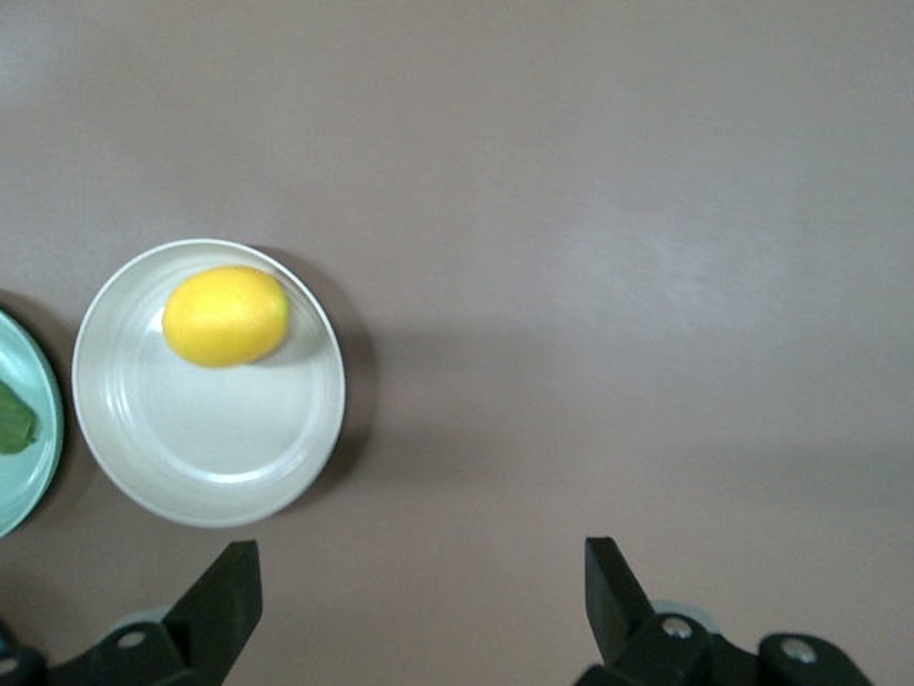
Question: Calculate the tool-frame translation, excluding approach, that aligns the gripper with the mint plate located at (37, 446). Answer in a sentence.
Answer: The alignment correction needed for the mint plate located at (37, 446) in the gripper's own frame is 12.0 inches to the left and 1.8 inches down.

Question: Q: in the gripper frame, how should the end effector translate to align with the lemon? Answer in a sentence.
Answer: It needs 5.1 inches to the left and 2.3 inches up.

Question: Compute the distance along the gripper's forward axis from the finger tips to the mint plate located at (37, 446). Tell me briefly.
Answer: About 9.7 inches, forward only.

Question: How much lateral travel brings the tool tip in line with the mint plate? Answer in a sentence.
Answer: It's 12.0 inches to the left.

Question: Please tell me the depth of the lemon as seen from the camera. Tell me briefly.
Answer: 13.2 inches from the camera.

